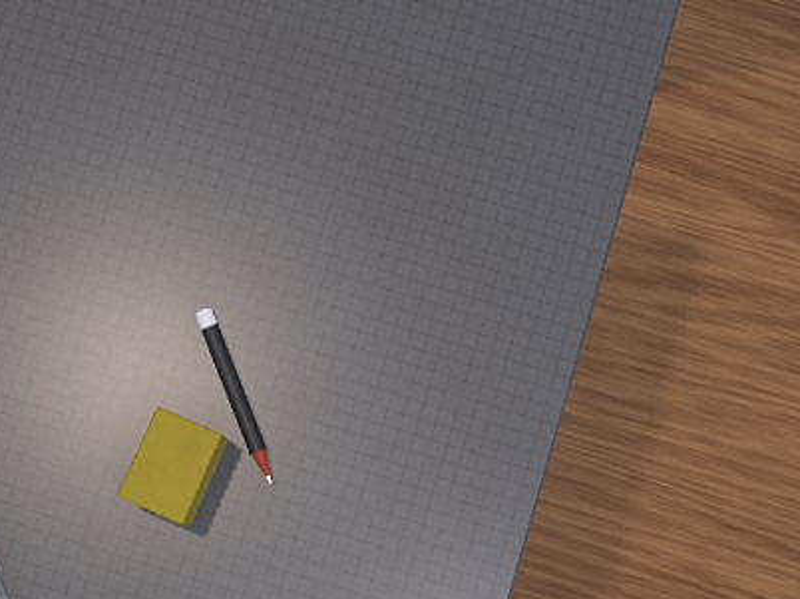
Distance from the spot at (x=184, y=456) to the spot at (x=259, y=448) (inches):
2.1
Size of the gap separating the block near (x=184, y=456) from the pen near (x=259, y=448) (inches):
0.3
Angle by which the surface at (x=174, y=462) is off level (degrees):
0
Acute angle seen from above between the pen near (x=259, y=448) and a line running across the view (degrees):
68
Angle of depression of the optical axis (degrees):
79
